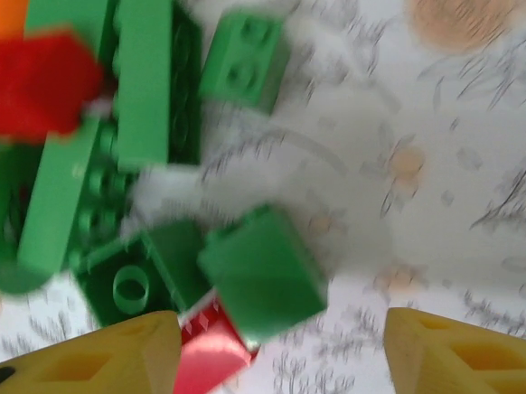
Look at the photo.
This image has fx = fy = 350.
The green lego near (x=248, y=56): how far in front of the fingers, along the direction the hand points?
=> 5.9 centimeters
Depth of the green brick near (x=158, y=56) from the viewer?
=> 12.2 centimeters
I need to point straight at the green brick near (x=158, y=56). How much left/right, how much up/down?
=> 4.2 centimeters left / 6.3 centimeters up
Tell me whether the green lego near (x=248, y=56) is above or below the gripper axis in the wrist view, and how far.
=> 6.3 centimeters up
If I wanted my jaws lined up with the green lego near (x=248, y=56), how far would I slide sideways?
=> 1.1 centimeters left
